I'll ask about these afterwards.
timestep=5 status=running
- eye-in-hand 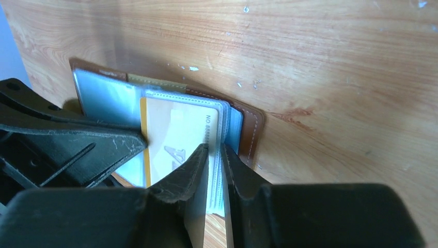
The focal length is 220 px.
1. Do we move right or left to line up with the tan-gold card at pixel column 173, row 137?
Left
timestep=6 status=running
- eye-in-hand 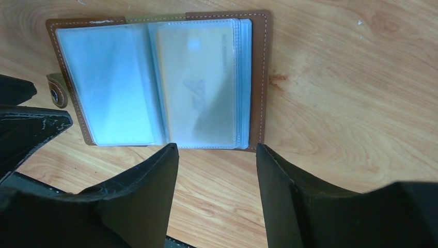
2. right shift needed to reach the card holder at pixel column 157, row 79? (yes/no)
No
